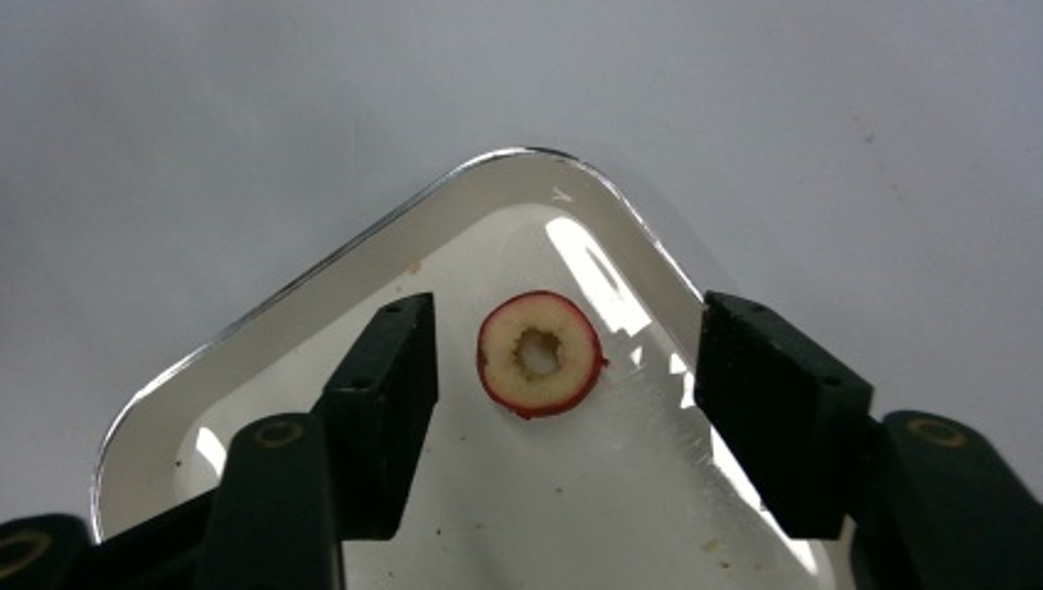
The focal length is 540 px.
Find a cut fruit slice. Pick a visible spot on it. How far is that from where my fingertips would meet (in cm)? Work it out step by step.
Where the fingertips would meet: pixel (562, 325), depth ≈ 11.2 cm
Cut fruit slice: pixel (542, 362), depth ≈ 12.5 cm
Ahead = object depth − fingertip depth = 12.5 − 11.2 = 1.3 cm
Right of the fingertips ≈ -0.4 cm
Down from the fingertips ≈ 0.9 cm
Distance = √(ahead² + right² + down²) = √(1.3² + (-0.4)² + 0.9²) = 1.6 cm
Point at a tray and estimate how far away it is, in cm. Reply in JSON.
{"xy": [596, 497], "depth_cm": 13.2}
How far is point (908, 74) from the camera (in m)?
0.144
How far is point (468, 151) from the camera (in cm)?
15.2
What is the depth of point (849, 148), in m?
0.142
